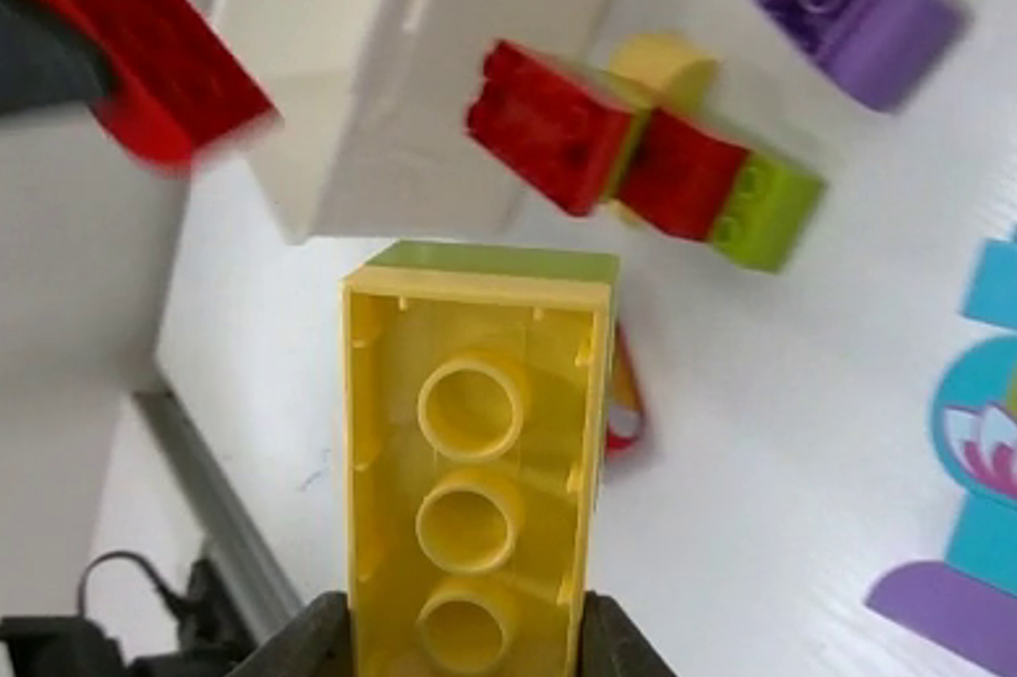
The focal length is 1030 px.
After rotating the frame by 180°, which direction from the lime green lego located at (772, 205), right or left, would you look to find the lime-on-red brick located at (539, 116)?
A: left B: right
B
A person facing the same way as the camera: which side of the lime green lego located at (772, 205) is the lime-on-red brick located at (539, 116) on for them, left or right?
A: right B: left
B
